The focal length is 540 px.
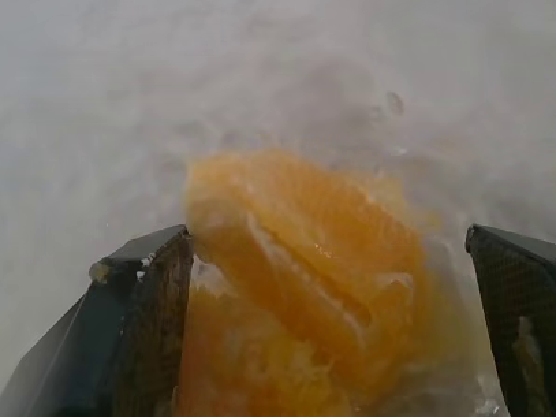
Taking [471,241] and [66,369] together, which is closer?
[66,369]

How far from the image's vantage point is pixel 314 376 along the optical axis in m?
0.088

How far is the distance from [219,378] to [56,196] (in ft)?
0.214

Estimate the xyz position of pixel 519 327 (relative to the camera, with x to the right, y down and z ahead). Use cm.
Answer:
(3.7, 1.8, 8.1)

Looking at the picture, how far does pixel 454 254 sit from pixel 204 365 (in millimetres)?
53

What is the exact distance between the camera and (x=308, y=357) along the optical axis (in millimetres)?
89

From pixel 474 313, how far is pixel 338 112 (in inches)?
1.96

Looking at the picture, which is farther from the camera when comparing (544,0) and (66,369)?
(544,0)

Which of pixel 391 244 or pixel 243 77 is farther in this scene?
pixel 243 77

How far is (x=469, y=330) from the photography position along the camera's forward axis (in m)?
0.101

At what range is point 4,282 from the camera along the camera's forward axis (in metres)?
0.122

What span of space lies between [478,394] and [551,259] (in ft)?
0.109

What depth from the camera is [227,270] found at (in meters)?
0.098

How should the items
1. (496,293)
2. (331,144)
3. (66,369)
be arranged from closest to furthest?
(66,369)
(496,293)
(331,144)

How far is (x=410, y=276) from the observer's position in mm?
94

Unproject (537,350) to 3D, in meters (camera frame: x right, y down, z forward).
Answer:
(0.037, 0.020, 0.076)

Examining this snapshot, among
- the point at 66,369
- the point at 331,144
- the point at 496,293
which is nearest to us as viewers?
the point at 66,369

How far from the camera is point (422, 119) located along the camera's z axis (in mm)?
115

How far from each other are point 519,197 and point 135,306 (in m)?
0.079

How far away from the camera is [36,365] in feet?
0.211

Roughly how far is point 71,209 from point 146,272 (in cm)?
5.9

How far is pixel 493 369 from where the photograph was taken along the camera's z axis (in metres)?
0.098

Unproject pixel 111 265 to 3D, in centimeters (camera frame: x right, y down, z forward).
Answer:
(-2.4, 0.8, 7.8)
